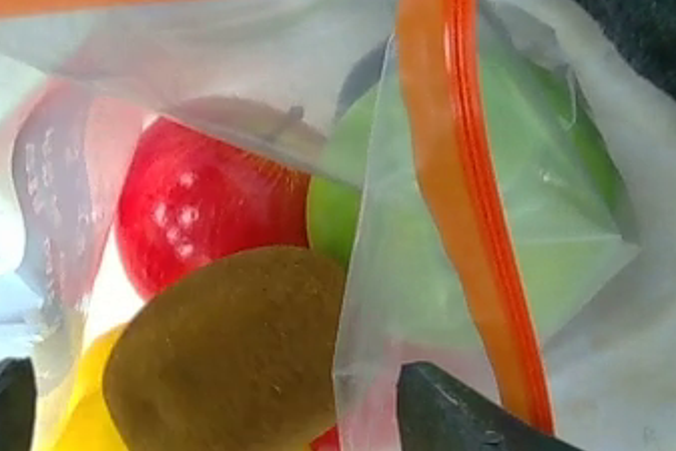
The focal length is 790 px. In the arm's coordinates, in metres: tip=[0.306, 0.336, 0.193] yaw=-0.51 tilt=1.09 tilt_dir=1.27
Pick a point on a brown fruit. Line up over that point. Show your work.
Brown fruit: at (223, 359)
Where the gripper would land: (277, 378)
Error right in the picture ≈ -0.012 m
Error up in the picture ≈ 0.005 m
Picture right, in the arm's axes = (cos(yaw), sin(yaw)) = (cos(-0.51), sin(-0.51)) = (0.873, -0.488)
Picture up, in the arm's axes = (-sin(yaw), cos(yaw)) = (0.488, 0.873)
Move = error right × picture right + error up × picture up = -0.012 × (0.873, -0.488) + 0.005 × (0.488, 0.873) = (-0.008, 0.010) m
Goal = tip + move = (0.306, 0.336) + (-0.008, 0.010) = (0.298, 0.346) m
Length of the move = √((-0.008)² + 0.010²) = 0.013 m
Lined up before moving (within 0.02 m)? 0.013 < 0.02, so yes
